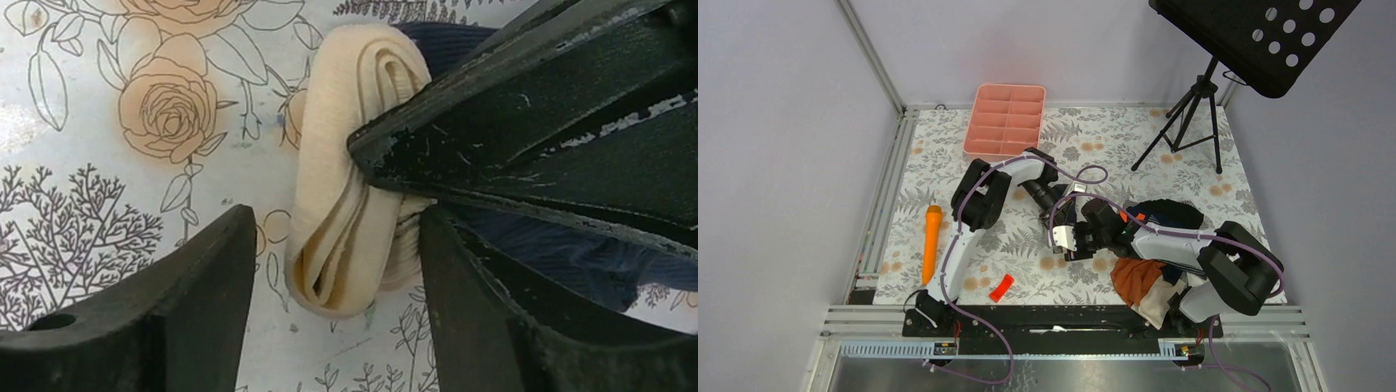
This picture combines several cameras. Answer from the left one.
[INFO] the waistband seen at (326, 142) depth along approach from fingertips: 1.1 cm
